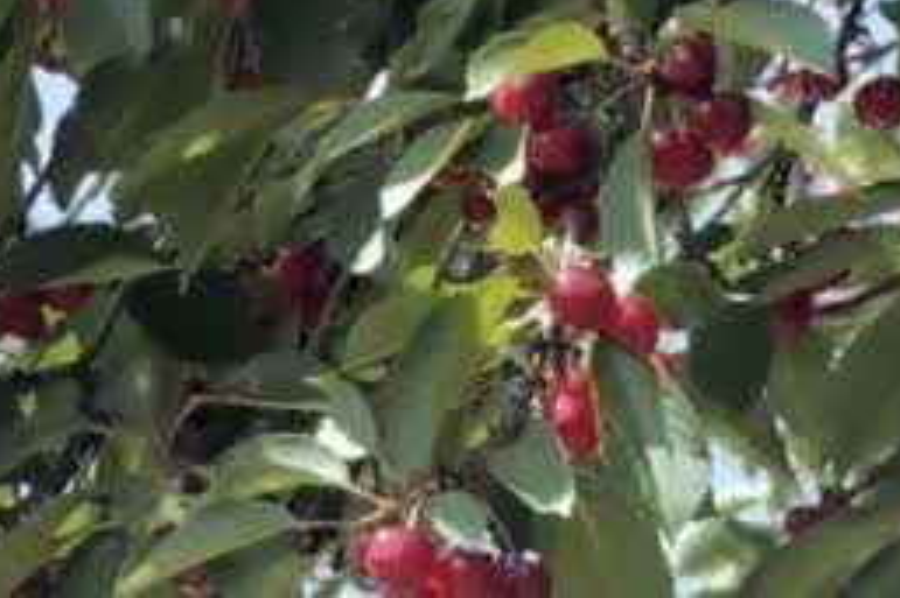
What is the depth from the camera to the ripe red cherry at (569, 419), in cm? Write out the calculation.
Edges: (569, 368), (578, 460)
Actual size parallel to the image plane ≈ 2.8 cm
Apparent size = √((578 - 569)² + (460 - 368)²) = 92 px
Focal length ≈ 7510 px
Distance = focal length · actual size / apparent size = 7510 · 2.8 / 92 = 228.6 cm
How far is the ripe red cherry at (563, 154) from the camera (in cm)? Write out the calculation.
Edges: (526, 151), (592, 151)
Actual size parallel to the image plane ≈ 2.0 cm
Apparent size = 592 - 526 = 66 px
Distance = focal length · actual size / apparent size = 7510 · 2.0 / 66 = 227.6 cm
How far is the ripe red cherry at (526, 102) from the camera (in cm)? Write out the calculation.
Edges: (489, 98), (561, 98)
Actual size parallel to the image plane ≈ 2.2 cm
Apparent size = 561 - 489 = 72 px
Distance = focal length · actual size / apparent size = 7510 · 2.2 / 72 = 229.5 cm
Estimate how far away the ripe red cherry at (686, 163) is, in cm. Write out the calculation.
Edges: (650, 159), (715, 159)
Actual size parallel to the image plane ≈ 2.0 cm
Apparent size = 715 - 650 = 65 px
Distance = focal length · actual size / apparent size = 7510 · 2.0 / 65 = 231.1 cm
